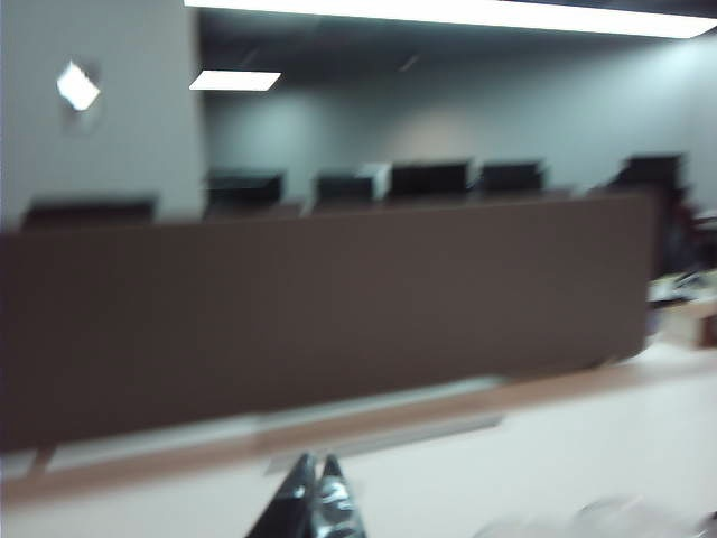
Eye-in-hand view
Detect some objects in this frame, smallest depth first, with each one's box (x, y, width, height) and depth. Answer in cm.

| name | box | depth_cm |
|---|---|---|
| dark brown desk divider | [0, 195, 652, 254] | 75.1 |
| black office chair | [21, 196, 136, 34] | 107.4 |
| black office chair | [607, 154, 102, 124] | 233.5 |
| black office chair | [204, 171, 79, 48] | 311.7 |

